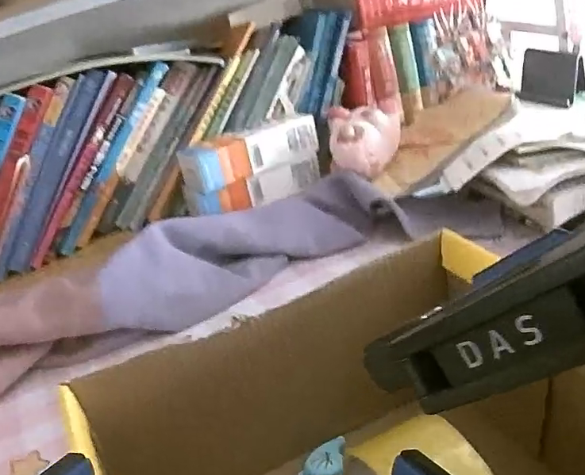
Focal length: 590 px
<question>How far off is the surface at (486,158) from whoever took this picture? Roughly is fine.</question>
<answer>roughly 570 mm</answer>
<question>Please compute the straight-line distance between the surface at (397,264) and the surface at (71,362). Roughly is fine.</question>
<answer>roughly 321 mm</answer>
<question>the depth at the surface at (71,362)? Roughly is fine.</question>
<answer>roughly 503 mm</answer>
<question>The surface at (486,158) and the surface at (541,198): distance? Roughly is fine.</question>
<answer>roughly 71 mm</answer>
<question>What's the distance between the surface at (516,346) and the surface at (437,163)? Roughly is fine.</question>
<answer>roughly 512 mm</answer>
<question>I'm trying to figure out if the surface at (541,198) or the surface at (397,264) is closer to the camera. Which?</question>
<answer>the surface at (397,264)</answer>
<question>Which is nearest the camera out of the surface at (437,163) and the surface at (516,346)?</question>
<answer>the surface at (516,346)</answer>
